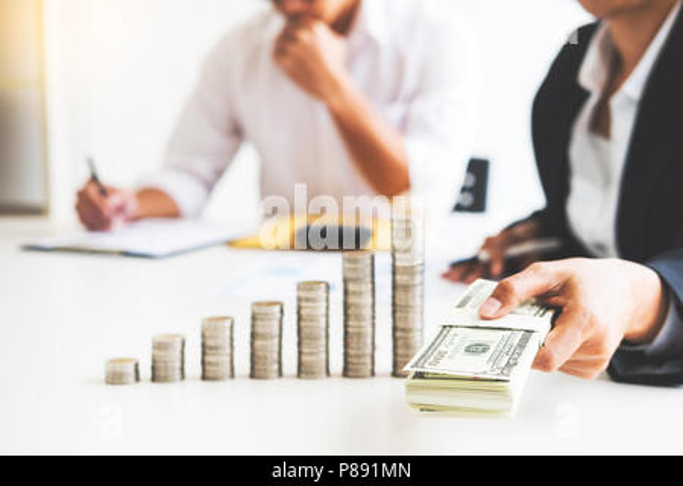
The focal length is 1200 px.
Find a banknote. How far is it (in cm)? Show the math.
Location: (475, 353)
Opposite edges: (409, 363), (538, 347)
Span in pixels = sqrt((538 - 409)^2 + (363 - 347)^2) = 130 px
True span ≈ 8.1 cm
Depth = focal length * true span / span in pixels = 1200 * 8.1 / 130 = 74.8 cm
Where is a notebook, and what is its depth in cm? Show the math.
Location: (147, 237)
Opposite edges: (23, 246), (251, 231)
Span in pixels = sqrt((251 - 23)^2 + (246 - 231)^2) = 228 px
True span ≈ 25.7 cm
Depth = focal length * true span / span in pixels = 1200 * 25.7 / 228 = 135.3 cm
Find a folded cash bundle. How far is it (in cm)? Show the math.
Location: (477, 359)
Opposite edges: (413, 407), (544, 306)
Span in pixels = sqrt((544 - 413)^2 + (407 - 306)^2) = 165 px
True span ≈ 10.1 cm
Depth = focal length * true span / span in pixels = 1200 * 10.1 / 165 = 73.5 cm
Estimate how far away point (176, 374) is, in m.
0.845
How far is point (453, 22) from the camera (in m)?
1.673
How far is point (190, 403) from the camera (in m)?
0.808
